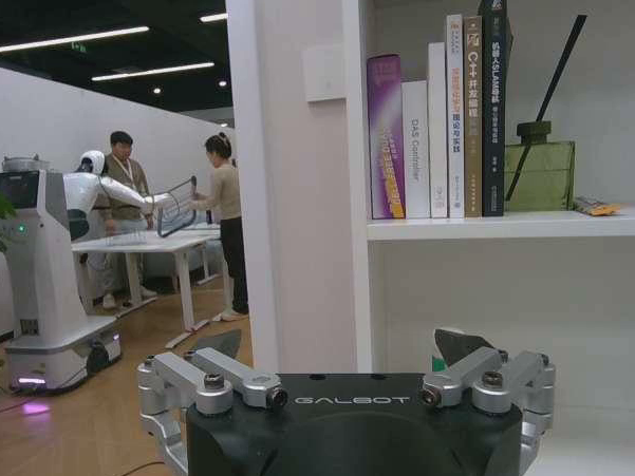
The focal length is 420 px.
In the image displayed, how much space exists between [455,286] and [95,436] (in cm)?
197.5

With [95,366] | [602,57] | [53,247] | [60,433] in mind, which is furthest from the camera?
[95,366]

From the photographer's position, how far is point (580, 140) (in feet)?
2.106

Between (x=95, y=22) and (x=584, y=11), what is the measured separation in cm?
692.8

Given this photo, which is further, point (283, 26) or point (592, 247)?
point (283, 26)

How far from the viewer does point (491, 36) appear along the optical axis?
481mm

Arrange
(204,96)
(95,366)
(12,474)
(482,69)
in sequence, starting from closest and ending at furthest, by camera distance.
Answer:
(482,69) → (12,474) → (95,366) → (204,96)

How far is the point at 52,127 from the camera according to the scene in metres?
3.719

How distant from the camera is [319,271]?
30.64 inches

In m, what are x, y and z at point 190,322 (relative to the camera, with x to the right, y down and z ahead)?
(-0.967, 0.644, 3.164)

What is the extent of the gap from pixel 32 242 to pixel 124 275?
203.3cm

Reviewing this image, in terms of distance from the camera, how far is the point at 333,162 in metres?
0.741

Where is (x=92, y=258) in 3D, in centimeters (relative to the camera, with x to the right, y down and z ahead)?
(-180.7, 16.1, 332.5)

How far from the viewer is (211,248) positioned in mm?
4957

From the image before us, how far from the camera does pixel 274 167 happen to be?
77.0 cm

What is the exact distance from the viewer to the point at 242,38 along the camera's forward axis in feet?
2.425

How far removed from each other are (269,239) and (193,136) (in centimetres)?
524.8

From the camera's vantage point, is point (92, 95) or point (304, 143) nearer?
point (304, 143)

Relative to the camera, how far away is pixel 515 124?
0.660 meters

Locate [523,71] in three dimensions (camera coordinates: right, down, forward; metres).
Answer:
(0.321, -0.260, 0.646)

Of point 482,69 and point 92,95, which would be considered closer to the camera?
point 482,69

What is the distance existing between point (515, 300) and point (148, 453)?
5.752ft

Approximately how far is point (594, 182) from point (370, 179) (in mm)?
377
